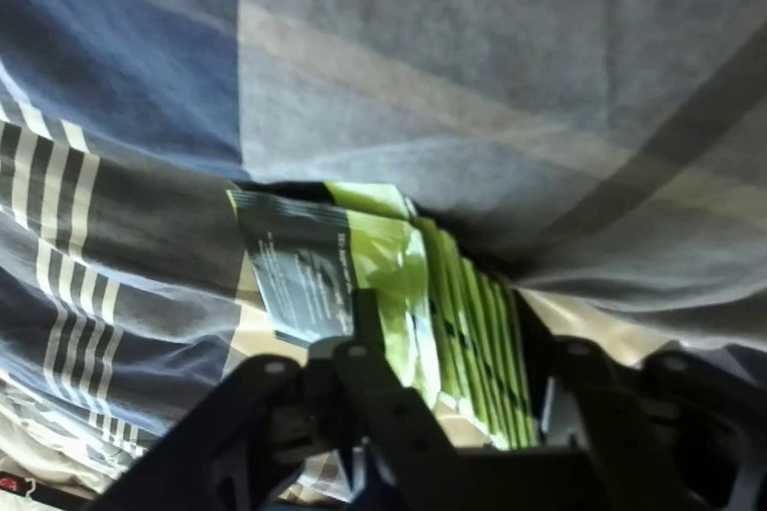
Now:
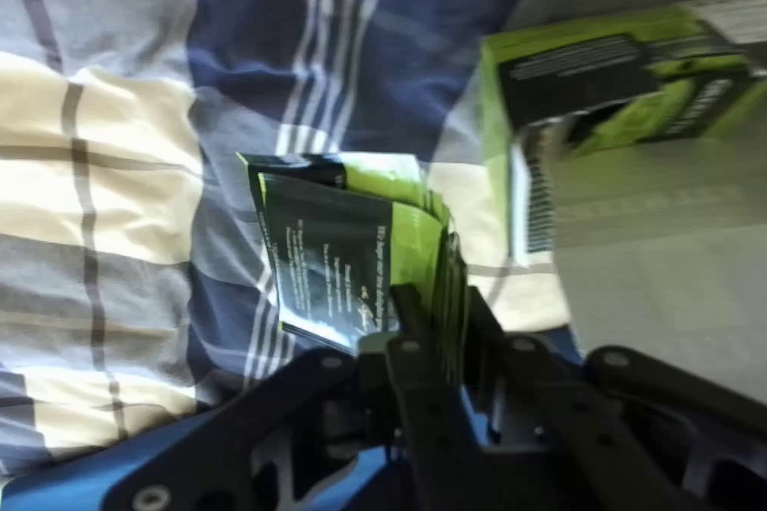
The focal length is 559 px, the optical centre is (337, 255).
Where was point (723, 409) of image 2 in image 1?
on the gripper
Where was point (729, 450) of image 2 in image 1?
on the gripper
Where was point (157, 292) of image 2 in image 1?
hidden
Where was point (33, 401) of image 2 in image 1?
hidden
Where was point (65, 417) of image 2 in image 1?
hidden
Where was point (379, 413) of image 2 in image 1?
on the gripper
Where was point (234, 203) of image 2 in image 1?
hidden
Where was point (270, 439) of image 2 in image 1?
on the gripper
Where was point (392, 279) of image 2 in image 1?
moved
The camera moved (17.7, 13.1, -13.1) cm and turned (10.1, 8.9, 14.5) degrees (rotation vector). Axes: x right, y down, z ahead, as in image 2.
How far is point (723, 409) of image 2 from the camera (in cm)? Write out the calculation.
Same point in image 1: it moves with the camera, so can't triangulate
Depth by eye ≈ 10.3 cm
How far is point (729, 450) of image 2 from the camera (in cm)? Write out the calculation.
Same point in image 1: it moves with the camera, so can't triangulate
Depth by eye ≈ 9.9 cm
